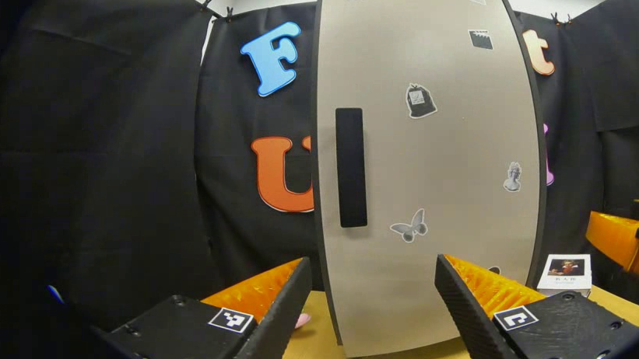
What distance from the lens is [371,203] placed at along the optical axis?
0.32 metres

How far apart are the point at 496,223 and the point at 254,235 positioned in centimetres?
75.9

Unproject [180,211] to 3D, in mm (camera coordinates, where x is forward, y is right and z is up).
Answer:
(797, -511, -144)

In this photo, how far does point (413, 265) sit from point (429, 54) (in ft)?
1.15

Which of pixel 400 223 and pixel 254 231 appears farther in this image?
pixel 254 231

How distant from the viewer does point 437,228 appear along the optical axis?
0.31 meters

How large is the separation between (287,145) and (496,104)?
25.63 inches

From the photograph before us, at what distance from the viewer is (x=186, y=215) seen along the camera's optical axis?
815mm

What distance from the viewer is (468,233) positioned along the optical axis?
1.005ft

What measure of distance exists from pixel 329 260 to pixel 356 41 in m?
0.36

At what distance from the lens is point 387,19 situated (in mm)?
291

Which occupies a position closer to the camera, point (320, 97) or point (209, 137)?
point (320, 97)

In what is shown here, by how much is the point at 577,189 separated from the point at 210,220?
141.0 cm

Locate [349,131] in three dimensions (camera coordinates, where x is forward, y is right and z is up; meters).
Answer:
(0.309, 0.038, 0.069)

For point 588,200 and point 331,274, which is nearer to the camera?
point 331,274

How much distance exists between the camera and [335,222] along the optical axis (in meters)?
0.33

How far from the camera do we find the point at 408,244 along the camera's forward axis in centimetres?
32.0

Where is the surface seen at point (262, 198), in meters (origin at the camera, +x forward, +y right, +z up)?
(0.838, -0.196, -0.076)

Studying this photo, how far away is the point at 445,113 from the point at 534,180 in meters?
0.20

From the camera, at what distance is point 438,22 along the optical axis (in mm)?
280

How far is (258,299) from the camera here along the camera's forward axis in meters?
0.10
